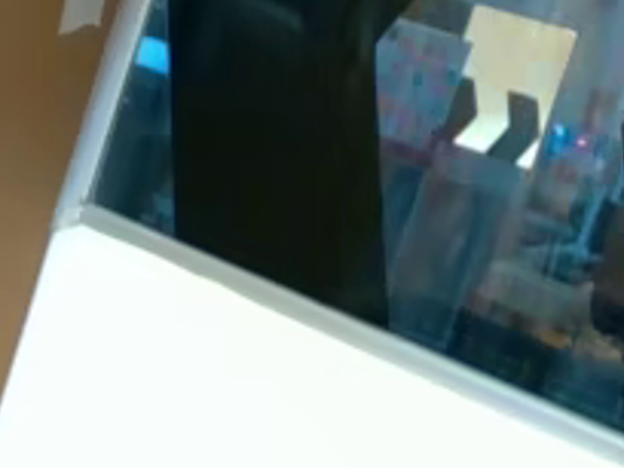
What is the distance between the camera and pixel (x=206, y=123)? [mm] Leave out the unit.
862
Estimate the distance between the camera and pixel (x=460, y=402). [mm] Leave out the unit.
778
Which is farther from the spot the photo was taken from, pixel (x=65, y=298) or pixel (x=585, y=255)?
pixel (x=65, y=298)
Work out how far pixel (x=338, y=151) is from the camera's viewpoint. [mm] Leave out the unit.
818
